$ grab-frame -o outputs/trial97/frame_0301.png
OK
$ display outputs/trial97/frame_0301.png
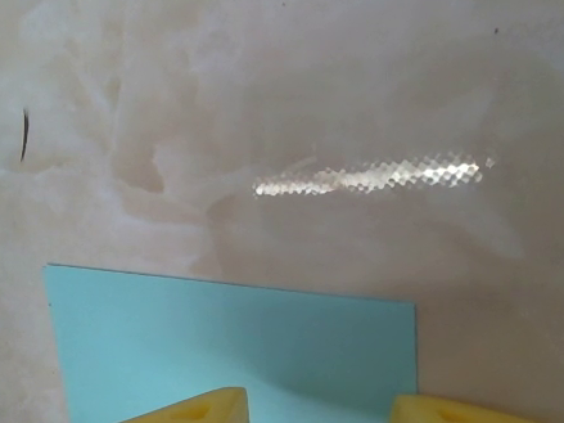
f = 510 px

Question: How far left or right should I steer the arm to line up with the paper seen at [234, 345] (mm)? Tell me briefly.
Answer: Approximately 19 millimeters left.

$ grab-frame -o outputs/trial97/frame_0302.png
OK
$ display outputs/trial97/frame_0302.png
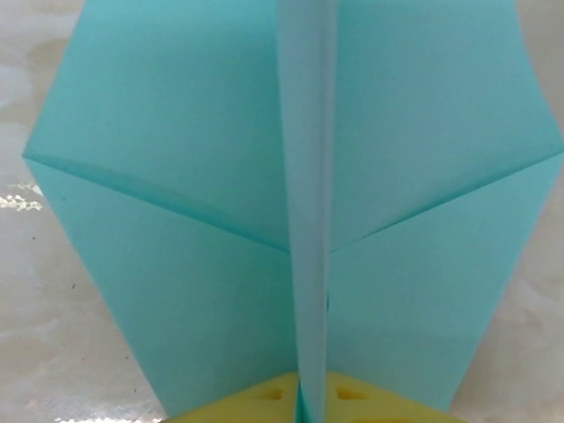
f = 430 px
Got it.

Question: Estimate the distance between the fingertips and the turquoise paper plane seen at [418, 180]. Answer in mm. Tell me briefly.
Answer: Close to 50 millimeters.

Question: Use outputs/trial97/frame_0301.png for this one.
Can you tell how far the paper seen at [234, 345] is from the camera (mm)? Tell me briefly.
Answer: Depth: 105 millimeters.

